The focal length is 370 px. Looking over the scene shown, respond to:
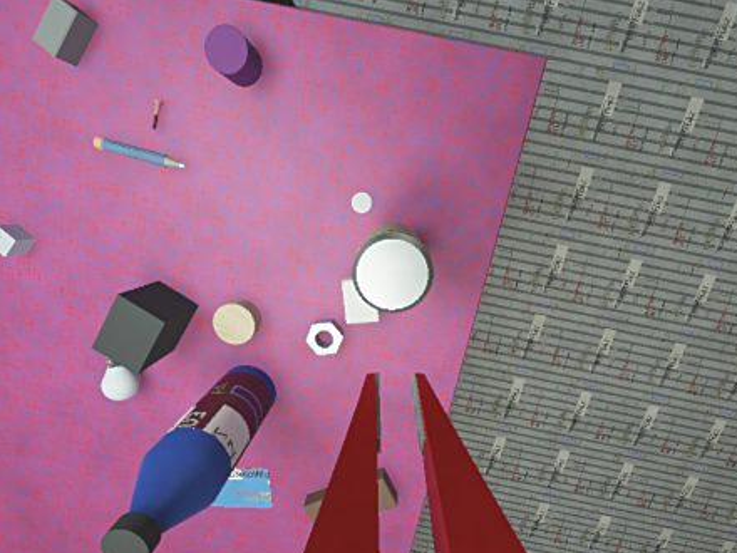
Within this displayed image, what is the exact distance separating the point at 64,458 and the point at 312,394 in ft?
1.056

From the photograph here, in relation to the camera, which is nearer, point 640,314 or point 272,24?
point 272,24

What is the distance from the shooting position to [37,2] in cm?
34.4

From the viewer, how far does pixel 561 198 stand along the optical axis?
0.939 meters

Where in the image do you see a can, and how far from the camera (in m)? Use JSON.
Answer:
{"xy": [392, 268], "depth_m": 0.232}

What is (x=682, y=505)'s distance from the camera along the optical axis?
1.081 metres

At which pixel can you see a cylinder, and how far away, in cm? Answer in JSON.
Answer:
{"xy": [237, 320], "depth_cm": 36.7}

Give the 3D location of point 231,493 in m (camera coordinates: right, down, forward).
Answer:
(-0.165, 0.262, 0.432)

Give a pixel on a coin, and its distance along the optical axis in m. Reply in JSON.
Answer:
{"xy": [360, 201], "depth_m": 0.355}

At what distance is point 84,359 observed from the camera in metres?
0.411

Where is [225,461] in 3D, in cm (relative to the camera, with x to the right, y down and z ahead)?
(-11.2, 14.5, 28.2)

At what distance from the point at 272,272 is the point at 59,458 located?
0.362 meters

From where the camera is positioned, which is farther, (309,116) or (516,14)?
(516,14)

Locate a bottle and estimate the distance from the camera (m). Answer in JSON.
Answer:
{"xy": [190, 465], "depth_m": 0.259}

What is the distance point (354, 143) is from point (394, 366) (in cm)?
22.7

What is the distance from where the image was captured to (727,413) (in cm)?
101.6

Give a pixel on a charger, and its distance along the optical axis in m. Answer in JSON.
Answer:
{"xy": [357, 305], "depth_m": 0.354}

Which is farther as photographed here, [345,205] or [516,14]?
[516,14]

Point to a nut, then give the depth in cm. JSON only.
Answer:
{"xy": [319, 342], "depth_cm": 37.9}

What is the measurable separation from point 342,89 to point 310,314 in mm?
216

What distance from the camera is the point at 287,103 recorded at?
345 mm

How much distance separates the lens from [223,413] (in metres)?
0.313

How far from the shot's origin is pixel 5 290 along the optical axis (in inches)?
15.80
